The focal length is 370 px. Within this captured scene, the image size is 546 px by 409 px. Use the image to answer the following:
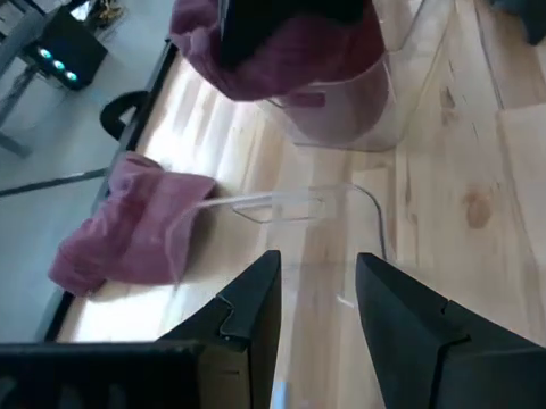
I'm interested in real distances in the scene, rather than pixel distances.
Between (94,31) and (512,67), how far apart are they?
4.321 meters

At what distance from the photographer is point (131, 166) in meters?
0.484

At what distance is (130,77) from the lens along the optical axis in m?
3.033

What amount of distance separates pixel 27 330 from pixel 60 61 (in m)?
2.261

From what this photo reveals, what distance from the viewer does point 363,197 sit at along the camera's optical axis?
353 mm

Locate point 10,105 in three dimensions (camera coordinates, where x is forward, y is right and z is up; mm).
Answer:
(3231, -2220, 845)

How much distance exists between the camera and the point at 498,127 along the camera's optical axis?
1.045 feet

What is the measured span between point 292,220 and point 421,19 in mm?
296

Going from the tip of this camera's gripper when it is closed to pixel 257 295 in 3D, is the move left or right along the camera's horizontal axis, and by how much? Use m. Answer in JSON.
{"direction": "left", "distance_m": 0.019}

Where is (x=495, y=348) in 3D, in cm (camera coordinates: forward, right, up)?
(5.5, 3.4, -2.2)

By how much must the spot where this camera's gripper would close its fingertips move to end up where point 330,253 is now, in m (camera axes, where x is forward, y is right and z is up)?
(0.230, 0.037, -0.025)

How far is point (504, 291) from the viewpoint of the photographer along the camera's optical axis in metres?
0.253

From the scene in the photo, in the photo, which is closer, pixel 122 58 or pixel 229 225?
pixel 229 225

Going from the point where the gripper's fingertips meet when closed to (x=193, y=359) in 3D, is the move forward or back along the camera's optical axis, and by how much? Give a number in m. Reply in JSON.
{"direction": "back", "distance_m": 0.072}

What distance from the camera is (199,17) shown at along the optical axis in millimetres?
264

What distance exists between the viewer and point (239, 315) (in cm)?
6.8

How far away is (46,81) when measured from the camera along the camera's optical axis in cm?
358.4

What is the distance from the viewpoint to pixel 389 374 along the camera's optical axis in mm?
80

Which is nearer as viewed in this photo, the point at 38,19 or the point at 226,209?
the point at 226,209

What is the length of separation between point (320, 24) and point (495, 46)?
0.795 feet

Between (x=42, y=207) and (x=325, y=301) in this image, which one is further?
(x=42, y=207)

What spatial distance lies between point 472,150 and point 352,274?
0.155 meters

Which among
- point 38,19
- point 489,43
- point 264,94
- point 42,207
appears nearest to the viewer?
point 264,94

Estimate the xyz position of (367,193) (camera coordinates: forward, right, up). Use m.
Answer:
(0.353, 0.092, 0.010)

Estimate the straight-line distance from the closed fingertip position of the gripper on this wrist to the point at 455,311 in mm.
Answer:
45

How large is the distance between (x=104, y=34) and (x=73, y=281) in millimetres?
4112

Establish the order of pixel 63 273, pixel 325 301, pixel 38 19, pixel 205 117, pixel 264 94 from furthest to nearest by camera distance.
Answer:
pixel 38 19, pixel 205 117, pixel 63 273, pixel 325 301, pixel 264 94
